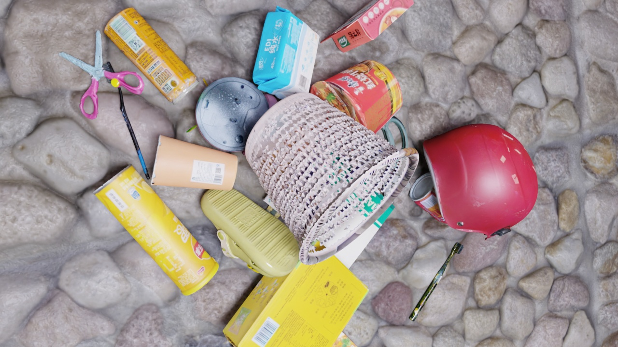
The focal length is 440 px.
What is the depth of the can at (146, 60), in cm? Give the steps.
Edges: (114, 16), (186, 93)
Actual size across the line of sight ≈ 16.2 cm
Size in the image = sqrt((186 - 114)^2 + (93 - 16)^2) = 105 px
Distance = focal length * actual size / size in the image = 440 * 16.2 / 105 = 67.9 cm
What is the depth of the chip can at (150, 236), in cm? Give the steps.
Edges: (111, 178), (205, 284)
Actual size across the line of sight ≈ 21.8 cm
Size in the image = sqrt((205 - 111)^2 + (284 - 178)^2) = 142 px
Distance = focal length * actual size / size in the image = 440 * 21.8 / 142 = 67.5 cm
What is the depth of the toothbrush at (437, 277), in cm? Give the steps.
Edges: (460, 243), (409, 319)
Actual size across the line of sight ≈ 18.5 cm
Size in the image = sqrt((460 - 409)^2 + (319 - 243)^2) = 92 px
Distance = focal length * actual size / size in the image = 440 * 18.5 / 92 = 88.5 cm
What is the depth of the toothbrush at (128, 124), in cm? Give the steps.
Edges: (105, 63), (150, 176)
Actual size across the line of sight ≈ 19.0 cm
Size in the image = sqrt((150 - 105)^2 + (176 - 63)^2) = 122 px
Distance = focal length * actual size / size in the image = 440 * 19.0 / 122 = 68.5 cm
